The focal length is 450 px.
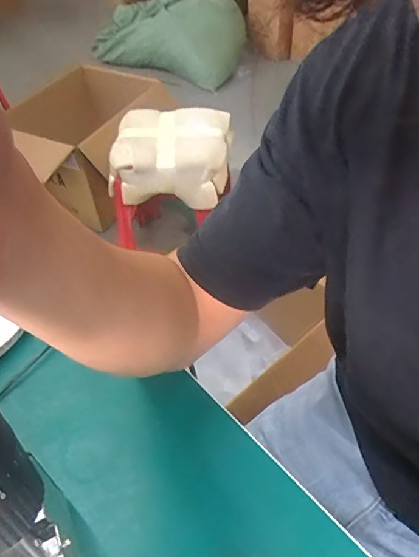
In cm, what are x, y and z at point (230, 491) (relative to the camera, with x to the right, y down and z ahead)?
(1.5, 15.1, 32.0)

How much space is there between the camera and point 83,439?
0.352m

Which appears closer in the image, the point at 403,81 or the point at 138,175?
the point at 403,81

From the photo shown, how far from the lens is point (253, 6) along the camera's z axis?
254.8 centimetres

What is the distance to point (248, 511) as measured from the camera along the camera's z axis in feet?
1.021

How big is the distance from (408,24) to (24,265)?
0.798 feet

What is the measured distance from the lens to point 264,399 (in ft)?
2.604

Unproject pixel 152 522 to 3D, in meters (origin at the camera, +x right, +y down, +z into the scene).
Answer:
(-0.038, 0.166, 0.309)

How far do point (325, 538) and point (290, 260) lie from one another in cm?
18.7

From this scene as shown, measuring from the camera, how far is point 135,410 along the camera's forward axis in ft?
1.213

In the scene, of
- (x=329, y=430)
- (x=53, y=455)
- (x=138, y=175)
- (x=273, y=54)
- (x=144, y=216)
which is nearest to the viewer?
(x=53, y=455)

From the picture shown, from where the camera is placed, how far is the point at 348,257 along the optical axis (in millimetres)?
309

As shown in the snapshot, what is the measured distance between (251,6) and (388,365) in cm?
274.3

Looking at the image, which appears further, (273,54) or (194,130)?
(273,54)

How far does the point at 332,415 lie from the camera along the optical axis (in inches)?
19.97

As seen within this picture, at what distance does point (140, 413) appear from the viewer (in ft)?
1.206

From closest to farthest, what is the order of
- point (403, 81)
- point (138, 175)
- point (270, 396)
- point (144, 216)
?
point (403, 81) → point (270, 396) → point (138, 175) → point (144, 216)

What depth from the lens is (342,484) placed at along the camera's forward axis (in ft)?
1.564

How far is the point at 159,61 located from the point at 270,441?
7.645ft

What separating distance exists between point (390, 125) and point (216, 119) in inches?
41.47

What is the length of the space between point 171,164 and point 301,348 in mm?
578

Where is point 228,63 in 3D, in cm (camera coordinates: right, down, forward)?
(10.7, -121.4, 252.0)
